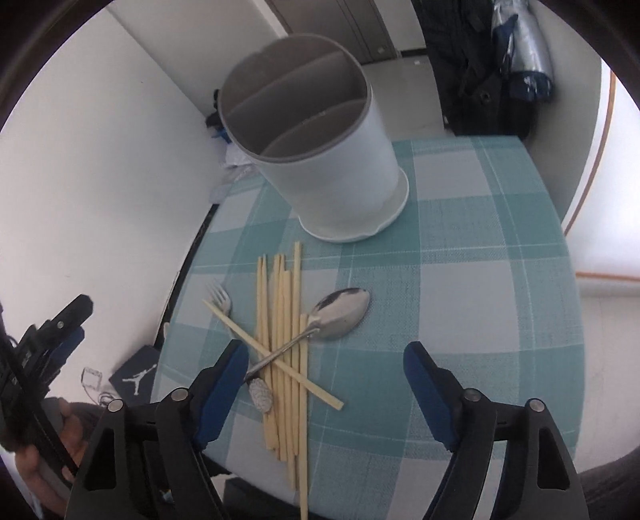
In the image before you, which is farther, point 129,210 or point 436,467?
point 129,210

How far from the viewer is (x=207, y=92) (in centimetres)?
97.6

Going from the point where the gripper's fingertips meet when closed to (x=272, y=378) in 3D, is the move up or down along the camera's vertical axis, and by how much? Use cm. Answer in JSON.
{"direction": "down", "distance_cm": 4.1}

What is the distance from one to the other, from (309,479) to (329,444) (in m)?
0.033

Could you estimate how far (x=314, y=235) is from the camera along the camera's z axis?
0.216 metres

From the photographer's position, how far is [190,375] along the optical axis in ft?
0.700

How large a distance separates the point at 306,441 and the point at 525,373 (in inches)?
5.86

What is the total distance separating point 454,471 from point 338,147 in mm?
147

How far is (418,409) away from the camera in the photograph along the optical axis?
12.7cm

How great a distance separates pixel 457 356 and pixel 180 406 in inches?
5.78

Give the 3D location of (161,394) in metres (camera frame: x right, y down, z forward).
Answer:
(-0.195, 0.137, 0.218)

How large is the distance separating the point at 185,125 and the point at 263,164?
47.23 inches

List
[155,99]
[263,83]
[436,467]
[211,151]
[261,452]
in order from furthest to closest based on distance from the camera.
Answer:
[211,151] → [155,99] → [261,452] → [263,83] → [436,467]

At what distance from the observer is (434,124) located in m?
0.857

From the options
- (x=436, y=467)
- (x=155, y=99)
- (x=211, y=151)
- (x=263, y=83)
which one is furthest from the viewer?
(x=211, y=151)

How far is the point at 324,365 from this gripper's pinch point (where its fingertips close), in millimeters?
45

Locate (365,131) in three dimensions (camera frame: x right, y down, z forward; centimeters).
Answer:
(2.1, -8.2, 12.0)

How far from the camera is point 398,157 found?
0.236 m

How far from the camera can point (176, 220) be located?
94.6cm

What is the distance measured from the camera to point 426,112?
920 mm

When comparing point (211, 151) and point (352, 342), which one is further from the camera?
point (211, 151)

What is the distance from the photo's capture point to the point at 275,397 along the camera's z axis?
165 millimetres

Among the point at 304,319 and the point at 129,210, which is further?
the point at 129,210

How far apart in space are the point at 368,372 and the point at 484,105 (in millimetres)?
403

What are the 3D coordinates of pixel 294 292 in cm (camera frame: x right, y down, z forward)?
(-2.7, 1.2, 20.6)

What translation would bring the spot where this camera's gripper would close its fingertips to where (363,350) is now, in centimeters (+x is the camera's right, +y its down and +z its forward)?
(2.4, 1.2, 3.2)

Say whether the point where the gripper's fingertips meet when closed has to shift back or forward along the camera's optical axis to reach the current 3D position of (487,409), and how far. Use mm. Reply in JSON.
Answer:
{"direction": "back", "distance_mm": 70}
